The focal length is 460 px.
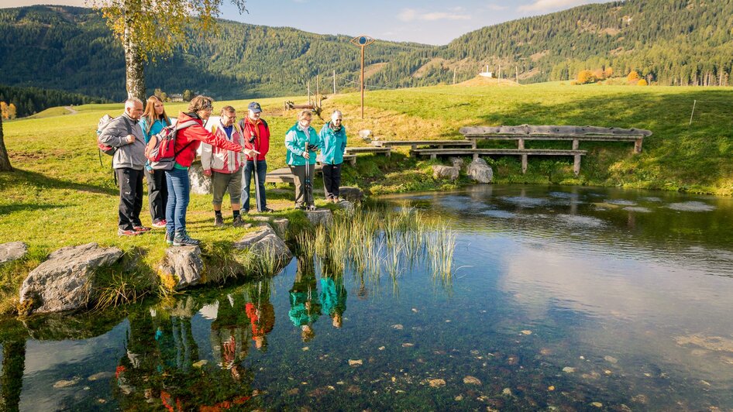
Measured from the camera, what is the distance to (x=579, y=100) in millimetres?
32938

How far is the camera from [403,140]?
2377 centimetres

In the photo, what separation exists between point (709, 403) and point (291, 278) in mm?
6170

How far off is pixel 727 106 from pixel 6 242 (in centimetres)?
3397

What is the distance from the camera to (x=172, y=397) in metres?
4.64

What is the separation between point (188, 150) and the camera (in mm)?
7754

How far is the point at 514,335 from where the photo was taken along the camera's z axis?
6012mm

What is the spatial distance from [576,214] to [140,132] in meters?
11.7

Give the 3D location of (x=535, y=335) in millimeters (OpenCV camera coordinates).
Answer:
(2190, 1679, 6000)

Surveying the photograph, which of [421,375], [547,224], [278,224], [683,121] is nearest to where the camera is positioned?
[421,375]

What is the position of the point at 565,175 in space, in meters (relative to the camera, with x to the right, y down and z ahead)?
(8.93, -1.38, 20.84)

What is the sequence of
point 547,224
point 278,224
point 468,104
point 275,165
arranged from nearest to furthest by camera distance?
point 278,224
point 547,224
point 275,165
point 468,104

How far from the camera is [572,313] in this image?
6.69 m

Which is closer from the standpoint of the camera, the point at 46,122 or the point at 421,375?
the point at 421,375

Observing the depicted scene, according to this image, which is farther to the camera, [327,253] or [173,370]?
[327,253]

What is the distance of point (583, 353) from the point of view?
219 inches

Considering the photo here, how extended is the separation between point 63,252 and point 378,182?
42.2ft

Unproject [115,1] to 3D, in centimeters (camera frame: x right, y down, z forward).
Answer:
(-699, -567, 1289)

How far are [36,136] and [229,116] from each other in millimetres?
19856

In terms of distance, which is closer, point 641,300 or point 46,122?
point 641,300

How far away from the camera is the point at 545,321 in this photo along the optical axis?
6418 mm

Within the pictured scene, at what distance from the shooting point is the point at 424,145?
23.6 meters

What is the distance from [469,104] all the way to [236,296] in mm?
29015
